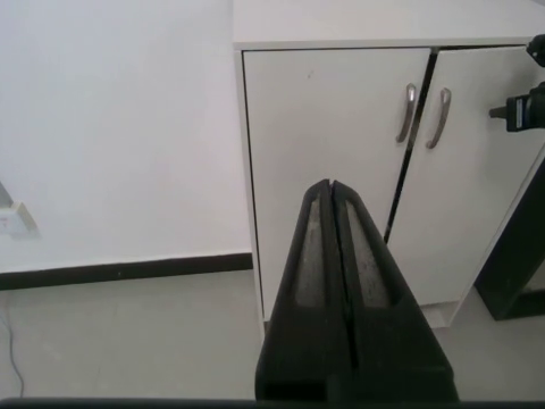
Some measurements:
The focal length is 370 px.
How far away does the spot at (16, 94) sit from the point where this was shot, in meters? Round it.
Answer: 0.74 meters
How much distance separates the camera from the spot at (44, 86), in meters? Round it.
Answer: 0.73 meters
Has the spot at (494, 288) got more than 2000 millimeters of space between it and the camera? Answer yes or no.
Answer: no
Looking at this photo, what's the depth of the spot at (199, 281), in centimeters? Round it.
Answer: 111 centimeters
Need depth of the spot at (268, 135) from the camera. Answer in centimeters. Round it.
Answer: 51 centimeters
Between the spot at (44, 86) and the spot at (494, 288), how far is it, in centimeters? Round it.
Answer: 115 centimeters
